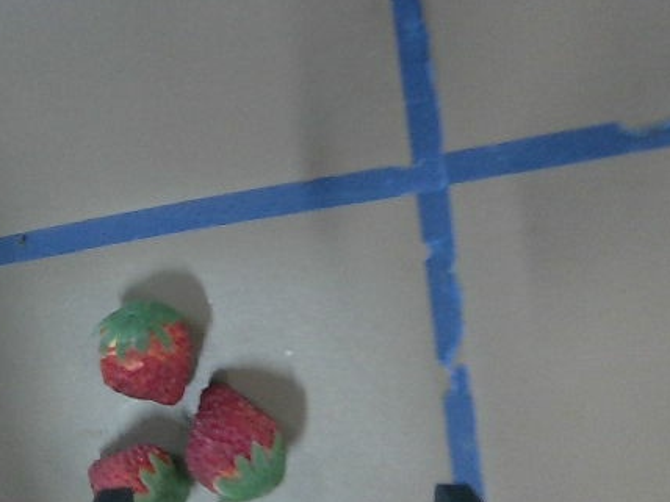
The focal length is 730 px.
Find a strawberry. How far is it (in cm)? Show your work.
Position in the image: (234, 457)
Edges: (196, 415), (274, 487)
Span in pixels = sqrt((274 - 196)^2 + (487 - 415)^2) = 106 px
Actual span ≈ 3.4 cm
Depth = focal length * actual span / span in pixels = 730 * 3.4 / 106 = 23.4 cm
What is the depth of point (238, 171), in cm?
23.3
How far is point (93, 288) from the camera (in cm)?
25.2
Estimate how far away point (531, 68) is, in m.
0.210
